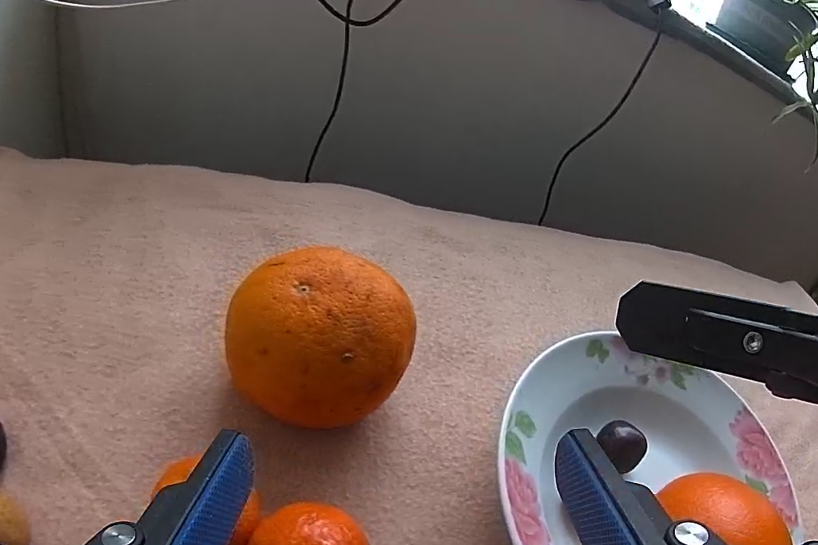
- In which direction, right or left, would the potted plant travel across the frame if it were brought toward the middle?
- left
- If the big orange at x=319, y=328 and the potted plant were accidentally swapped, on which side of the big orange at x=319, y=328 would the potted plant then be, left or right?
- left
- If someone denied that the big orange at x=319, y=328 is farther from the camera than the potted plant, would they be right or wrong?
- right
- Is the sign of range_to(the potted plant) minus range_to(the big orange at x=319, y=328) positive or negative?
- positive
